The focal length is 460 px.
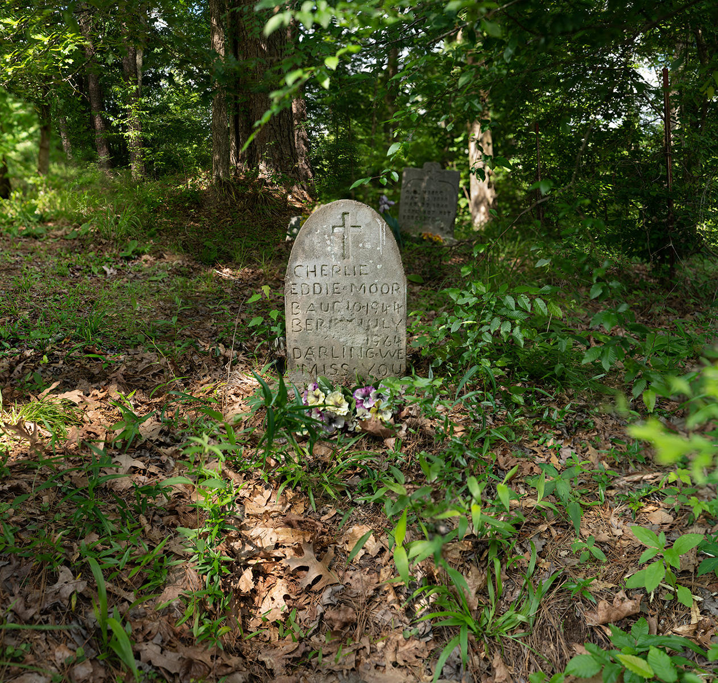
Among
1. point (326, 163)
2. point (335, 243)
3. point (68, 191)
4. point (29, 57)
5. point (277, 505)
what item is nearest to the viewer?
point (277, 505)

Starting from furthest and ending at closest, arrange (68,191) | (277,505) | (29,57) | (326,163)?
(326,163) → (68,191) → (29,57) → (277,505)

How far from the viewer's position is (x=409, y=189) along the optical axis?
823 centimetres

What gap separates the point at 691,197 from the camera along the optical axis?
4363mm

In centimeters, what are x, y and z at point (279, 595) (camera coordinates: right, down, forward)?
(-34, 109, 198)

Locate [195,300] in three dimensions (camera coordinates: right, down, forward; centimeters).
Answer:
(-159, -40, 450)

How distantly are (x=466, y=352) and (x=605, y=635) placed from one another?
1654mm

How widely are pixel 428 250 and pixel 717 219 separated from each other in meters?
3.41

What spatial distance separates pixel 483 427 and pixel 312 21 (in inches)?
83.9

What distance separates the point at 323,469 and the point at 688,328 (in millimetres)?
3622

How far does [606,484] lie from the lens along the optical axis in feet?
8.04

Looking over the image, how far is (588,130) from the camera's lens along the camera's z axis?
2.55 meters

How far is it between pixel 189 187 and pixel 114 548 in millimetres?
5546

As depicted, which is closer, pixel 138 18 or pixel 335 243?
pixel 335 243

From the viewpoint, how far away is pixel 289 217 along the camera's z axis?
6.54 metres

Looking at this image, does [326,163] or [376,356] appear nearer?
[376,356]

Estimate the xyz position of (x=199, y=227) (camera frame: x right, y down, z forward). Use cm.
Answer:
(-209, -148, 604)

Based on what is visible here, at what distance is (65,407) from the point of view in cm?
268

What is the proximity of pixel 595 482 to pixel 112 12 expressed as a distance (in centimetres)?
615

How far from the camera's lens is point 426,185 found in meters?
8.13

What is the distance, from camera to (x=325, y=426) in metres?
2.72

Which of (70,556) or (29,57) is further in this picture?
(29,57)

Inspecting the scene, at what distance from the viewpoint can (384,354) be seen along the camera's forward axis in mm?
3312
